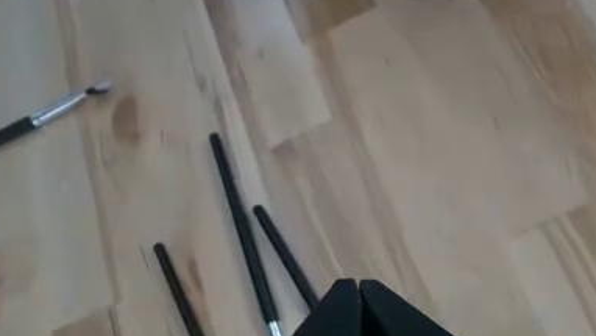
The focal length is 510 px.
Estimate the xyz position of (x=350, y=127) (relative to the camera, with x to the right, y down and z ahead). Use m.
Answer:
(0.025, -0.019, 0.247)

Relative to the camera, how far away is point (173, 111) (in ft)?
0.94

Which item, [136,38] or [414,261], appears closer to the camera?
[414,261]

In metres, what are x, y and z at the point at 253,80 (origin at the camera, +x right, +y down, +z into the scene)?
(-0.023, -0.046, 0.277)

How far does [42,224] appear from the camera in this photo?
288mm

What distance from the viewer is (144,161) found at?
28.1 centimetres

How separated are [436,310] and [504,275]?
0.03 meters

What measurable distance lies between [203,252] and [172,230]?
2.3 cm

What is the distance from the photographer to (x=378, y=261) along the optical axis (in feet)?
0.71

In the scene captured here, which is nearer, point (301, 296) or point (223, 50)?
point (301, 296)

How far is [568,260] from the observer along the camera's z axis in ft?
0.63

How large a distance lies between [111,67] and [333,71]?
14.2 cm

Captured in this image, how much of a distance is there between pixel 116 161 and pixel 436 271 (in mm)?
184

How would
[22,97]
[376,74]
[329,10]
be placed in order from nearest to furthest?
[376,74] → [329,10] → [22,97]

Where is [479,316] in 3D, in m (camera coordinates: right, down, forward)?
(0.072, 0.059, 0.195)

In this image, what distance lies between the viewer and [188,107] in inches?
11.21

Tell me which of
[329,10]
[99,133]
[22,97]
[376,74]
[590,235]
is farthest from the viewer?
[22,97]

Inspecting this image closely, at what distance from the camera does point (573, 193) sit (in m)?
0.20

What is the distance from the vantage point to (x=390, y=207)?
225 millimetres

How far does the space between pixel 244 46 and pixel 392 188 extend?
0.397 ft

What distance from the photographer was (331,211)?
23.4cm

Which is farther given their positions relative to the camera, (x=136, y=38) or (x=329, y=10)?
(x=136, y=38)
